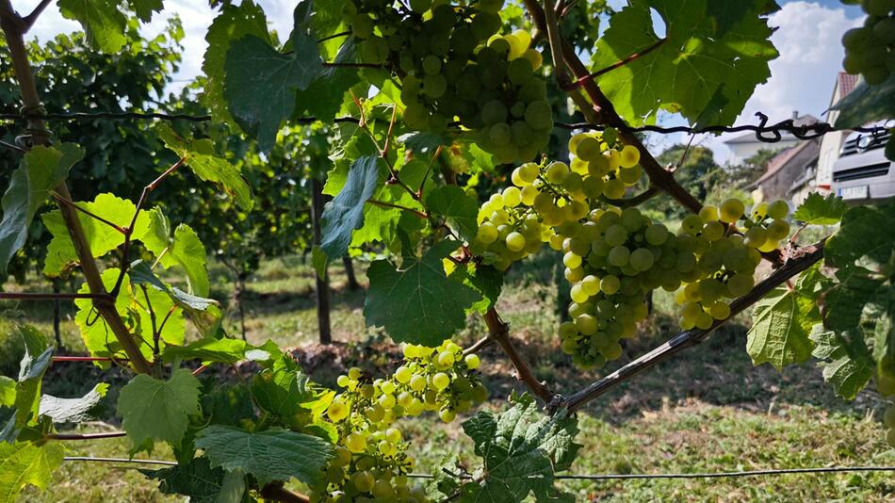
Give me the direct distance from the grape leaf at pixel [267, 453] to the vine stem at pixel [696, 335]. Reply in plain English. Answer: That's roughly 0.337 m.
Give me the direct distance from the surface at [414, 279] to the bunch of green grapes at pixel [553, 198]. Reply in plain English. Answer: That's roughly 0.120 m.
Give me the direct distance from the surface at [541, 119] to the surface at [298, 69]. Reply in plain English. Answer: That's roughly 0.153 m.
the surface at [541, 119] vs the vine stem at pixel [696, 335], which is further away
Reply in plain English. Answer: It's the vine stem at pixel [696, 335].
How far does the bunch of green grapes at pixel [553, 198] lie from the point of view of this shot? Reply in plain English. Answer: Depth: 0.535 m.
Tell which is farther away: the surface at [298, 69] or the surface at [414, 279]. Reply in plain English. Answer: The farther one is the surface at [414, 279].
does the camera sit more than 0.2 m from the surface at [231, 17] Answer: yep
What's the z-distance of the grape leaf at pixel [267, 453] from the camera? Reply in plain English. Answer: It's roughly 0.503 m from the lens.
